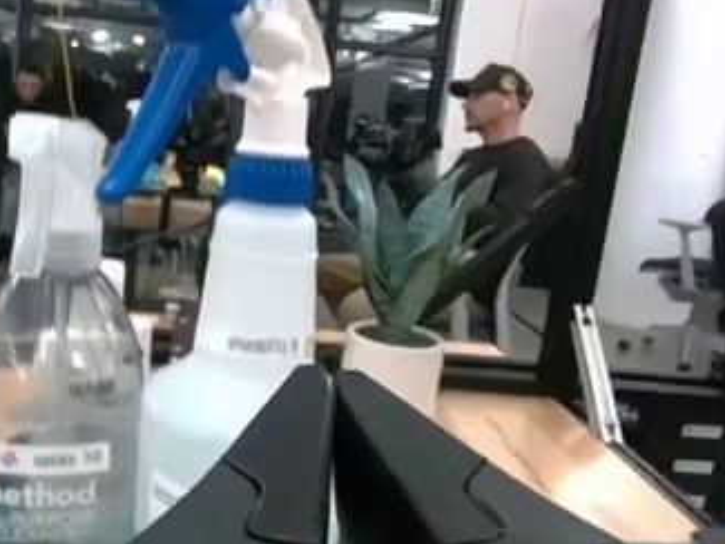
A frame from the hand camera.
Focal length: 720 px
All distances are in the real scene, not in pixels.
Operator: need distance the point at (61, 384) to the point at (387, 56)
Robot: 4.706 m
Operator: How far away from the viewer does the point at (650, 241) sit?
Robot: 3.976 m
Operator: From the point at (242, 351), how far is the point at (563, 92)?
Robot: 4.626 m
